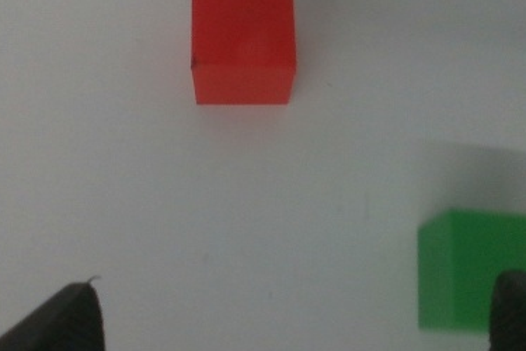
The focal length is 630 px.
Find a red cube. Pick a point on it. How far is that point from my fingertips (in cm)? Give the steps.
Where the fingertips would meet: pixel (303, 316), depth ≈ 11.9 cm
Red cube: pixel (243, 11), depth ≈ 29.3 cm
Forward = object depth - fingertip depth = 29.3 - 11.9 = 17.4 cm
Right of the fingertips ≈ -2.2 cm
Down from the fingertips ≈ -9.9 cm
Total distance = √(forward² + right² + down²) = √(17.4² + (-2.2)² + (-9.9)²) = 20.1 cm
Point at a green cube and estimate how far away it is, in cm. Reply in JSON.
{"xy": [477, 243], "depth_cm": 27.3}
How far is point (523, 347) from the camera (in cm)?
10.3
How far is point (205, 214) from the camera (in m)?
0.32
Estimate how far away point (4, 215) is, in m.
0.31
